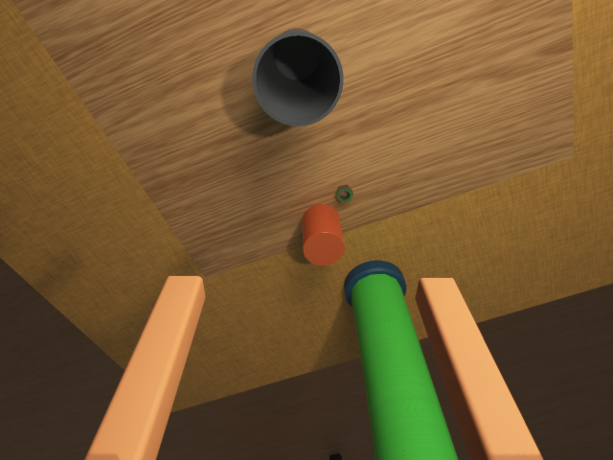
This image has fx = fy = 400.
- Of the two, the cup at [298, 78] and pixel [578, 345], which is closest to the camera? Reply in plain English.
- Pretty sure it's the cup at [298, 78].
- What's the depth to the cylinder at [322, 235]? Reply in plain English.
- About 465mm.
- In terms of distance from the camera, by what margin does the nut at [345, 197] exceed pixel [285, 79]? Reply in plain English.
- 88mm.
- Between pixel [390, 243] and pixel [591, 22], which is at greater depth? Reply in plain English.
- Pixel [390, 243] is farther.
